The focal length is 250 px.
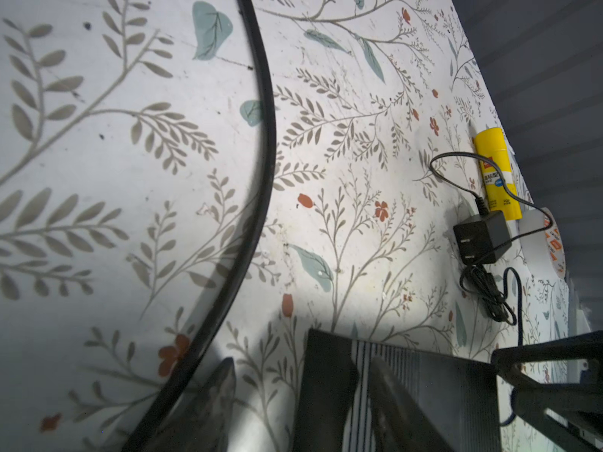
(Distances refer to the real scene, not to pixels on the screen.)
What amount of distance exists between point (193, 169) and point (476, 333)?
0.253 m

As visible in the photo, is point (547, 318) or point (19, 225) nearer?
point (19, 225)

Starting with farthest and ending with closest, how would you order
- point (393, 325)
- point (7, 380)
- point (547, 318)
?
1. point (547, 318)
2. point (393, 325)
3. point (7, 380)

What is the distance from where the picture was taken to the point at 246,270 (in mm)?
105

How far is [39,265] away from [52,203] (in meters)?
0.018

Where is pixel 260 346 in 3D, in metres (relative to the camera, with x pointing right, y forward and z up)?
(-0.017, 0.107, -0.048)

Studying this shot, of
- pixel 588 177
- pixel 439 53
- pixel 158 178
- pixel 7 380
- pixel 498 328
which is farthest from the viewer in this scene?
pixel 588 177

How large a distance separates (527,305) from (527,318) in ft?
0.051

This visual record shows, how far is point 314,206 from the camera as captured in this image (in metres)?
0.139

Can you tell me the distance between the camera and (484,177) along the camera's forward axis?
0.289 meters

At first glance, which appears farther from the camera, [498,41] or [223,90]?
[498,41]

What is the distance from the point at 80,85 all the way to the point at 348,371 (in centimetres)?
13.6

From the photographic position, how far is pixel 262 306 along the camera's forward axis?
111 mm

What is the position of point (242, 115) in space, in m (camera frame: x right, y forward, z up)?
(-0.028, 0.122, 0.049)

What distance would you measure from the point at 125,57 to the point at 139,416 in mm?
118

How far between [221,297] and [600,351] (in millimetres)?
247

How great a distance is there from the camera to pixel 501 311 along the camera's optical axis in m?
0.239

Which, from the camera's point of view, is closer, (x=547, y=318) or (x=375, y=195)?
(x=375, y=195)

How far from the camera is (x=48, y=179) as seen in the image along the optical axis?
0.254 feet

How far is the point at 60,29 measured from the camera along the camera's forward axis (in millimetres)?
86

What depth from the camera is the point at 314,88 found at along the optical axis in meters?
0.155

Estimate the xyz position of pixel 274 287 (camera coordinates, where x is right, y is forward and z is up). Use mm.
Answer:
(-12, 116, -26)

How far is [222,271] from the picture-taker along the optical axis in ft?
0.341
